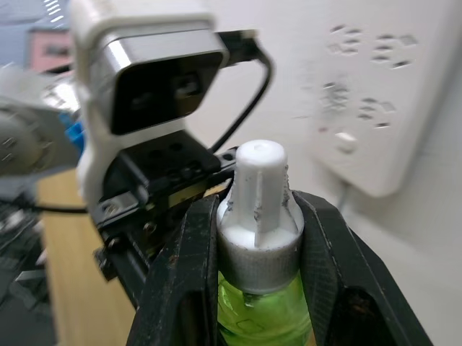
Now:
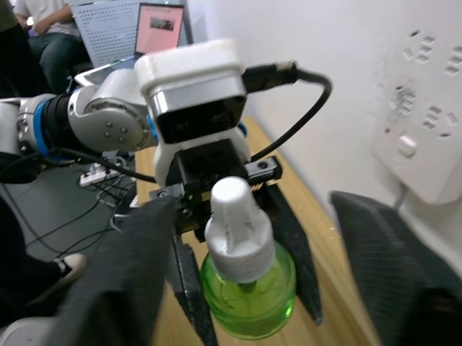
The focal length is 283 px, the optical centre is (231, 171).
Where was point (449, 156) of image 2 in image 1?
[390, 145]
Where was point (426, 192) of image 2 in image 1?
[373, 186]
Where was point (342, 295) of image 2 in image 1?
hidden
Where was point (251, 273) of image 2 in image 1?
moved
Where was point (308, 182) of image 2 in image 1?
hidden
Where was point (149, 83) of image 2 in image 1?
moved
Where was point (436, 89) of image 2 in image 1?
[367, 80]
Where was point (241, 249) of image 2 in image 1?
moved
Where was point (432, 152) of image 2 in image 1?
[372, 144]
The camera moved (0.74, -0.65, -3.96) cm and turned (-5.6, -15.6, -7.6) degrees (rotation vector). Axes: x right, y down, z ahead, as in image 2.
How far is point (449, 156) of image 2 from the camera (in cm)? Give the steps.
Match in image 1: (390, 145)
Lens distortion: small
Without the rotation = (390, 145) rotated by (5.6, 15.6, 7.6) degrees = (521, 140)
Disparity in x = 521 - 449 = 72 px
Pixels from centre = 521 - 231 = 290 px
Depth = (focal length * move right - pixels from centre * move ahead) / disparity = (283 * 0.74 - 290 * (-3.96)) / 72 = (209.42 - (-1148.4)) / 72 = 1357.82 / 72 = 18.9 cm
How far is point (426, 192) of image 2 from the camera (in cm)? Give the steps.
Match in image 1: (373, 186)
Lens distortion: small
Without the rotation = (373, 186) rotated by (5.6, 15.6, 7.6) degrees = (485, 187)
Disparity in x = 485 - 426 = 59 px
Pixels from centre = 485 - 231 = 254 px
Depth = (focal length * move right - pixels from centre * move ahead) / disparity = (283 * 0.74 - 254 * (-3.96)) / 59 = (209.42 - (-1005.84)) / 59 = 1215.26 / 59 = 20.6 cm
